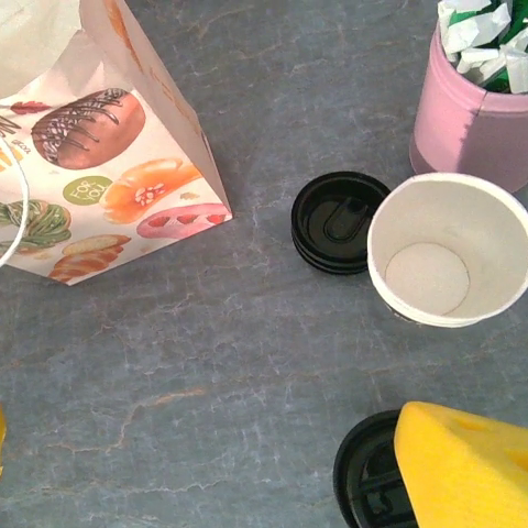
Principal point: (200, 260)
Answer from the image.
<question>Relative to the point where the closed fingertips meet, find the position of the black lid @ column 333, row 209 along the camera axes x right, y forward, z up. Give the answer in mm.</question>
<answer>121, 297, 81</answer>
